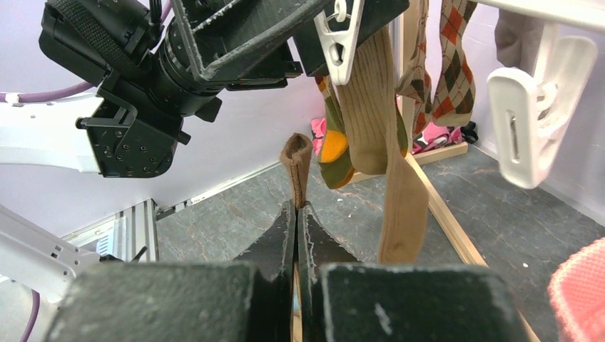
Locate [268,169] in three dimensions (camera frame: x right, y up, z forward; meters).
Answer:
(-0.079, 0.006, 0.758)

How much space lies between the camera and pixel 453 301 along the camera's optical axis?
3.1 cm

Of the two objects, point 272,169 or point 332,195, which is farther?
point 272,169

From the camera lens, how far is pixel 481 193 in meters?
0.578

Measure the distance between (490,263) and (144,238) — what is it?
67.1 centimetres

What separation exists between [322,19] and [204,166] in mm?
683

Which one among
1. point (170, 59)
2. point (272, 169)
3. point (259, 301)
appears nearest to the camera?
point (259, 301)

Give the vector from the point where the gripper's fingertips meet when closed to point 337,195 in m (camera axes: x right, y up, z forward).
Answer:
(0.079, -0.032, 0.500)

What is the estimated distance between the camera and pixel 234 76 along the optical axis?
0.160 meters

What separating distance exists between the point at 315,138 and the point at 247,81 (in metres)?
0.630

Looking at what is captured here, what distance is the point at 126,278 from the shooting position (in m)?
0.033

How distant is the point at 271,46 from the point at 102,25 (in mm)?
143

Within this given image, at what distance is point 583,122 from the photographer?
47.6 centimetres

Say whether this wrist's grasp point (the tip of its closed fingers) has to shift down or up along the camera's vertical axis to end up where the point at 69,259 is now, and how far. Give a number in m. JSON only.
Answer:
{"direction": "down", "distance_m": 0.097}

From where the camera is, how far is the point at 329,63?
154 mm

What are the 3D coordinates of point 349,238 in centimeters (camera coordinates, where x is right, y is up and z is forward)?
(9.0, -12.2, 56.8)

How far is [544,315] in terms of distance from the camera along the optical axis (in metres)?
0.415

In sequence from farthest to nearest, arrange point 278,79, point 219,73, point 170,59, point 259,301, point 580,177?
point 580,177, point 170,59, point 278,79, point 219,73, point 259,301

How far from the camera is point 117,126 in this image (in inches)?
9.88

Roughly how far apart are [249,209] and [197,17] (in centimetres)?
55.2

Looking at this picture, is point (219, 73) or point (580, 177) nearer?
point (219, 73)

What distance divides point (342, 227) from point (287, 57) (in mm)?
434

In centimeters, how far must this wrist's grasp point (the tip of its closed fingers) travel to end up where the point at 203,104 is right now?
15.8

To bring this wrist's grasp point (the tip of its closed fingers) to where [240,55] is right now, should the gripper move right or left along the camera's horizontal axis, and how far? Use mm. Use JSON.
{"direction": "left", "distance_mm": 27}

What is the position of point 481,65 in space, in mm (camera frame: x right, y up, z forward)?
(357, 211, 603)

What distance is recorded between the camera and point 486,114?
0.640 m
